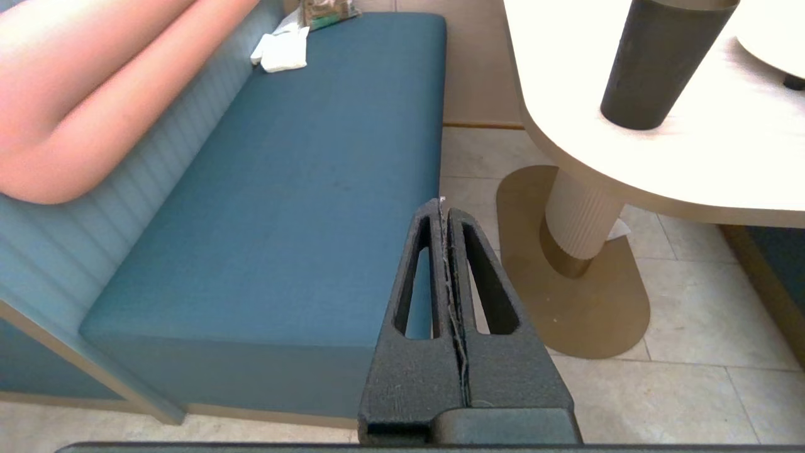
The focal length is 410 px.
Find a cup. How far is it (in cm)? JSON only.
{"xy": [660, 60], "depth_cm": 34.9}
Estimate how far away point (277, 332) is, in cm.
58.8
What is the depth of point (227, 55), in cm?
99.7
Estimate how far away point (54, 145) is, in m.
0.542
